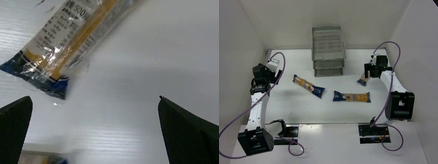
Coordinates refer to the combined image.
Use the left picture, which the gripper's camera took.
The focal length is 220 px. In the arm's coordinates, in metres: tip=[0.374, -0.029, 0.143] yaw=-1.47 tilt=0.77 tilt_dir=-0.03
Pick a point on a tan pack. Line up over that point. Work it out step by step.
Tan pack: at (104, 9)
Spot straight below the gripper: (85, 78)
Gap right in the picture ≈ 0.018 m
Gap up in the picture ≈ 0.080 m
Picture right, in the arm's axes = (cos(yaw), sin(yaw)) = (cos(-1.47), sin(-1.47)) = (0.101, -0.995)
Picture up, in the arm's axes = (-sin(yaw), cos(yaw)) = (0.995, 0.101)
Move = gap right × picture right + gap up × picture up = 0.018 × (0.101, -0.995) + 0.080 × (0.995, 0.101) = (0.081, -0.010) m
New position = tip + move = (0.374, -0.029) + (0.081, -0.010) = (0.455, -0.039) m
Length of the move = √(0.081² + (-0.010)²) = 0.082 m
Lined up to begin with (within 0.02 m)? 0.082 ≥ 0.02, so no
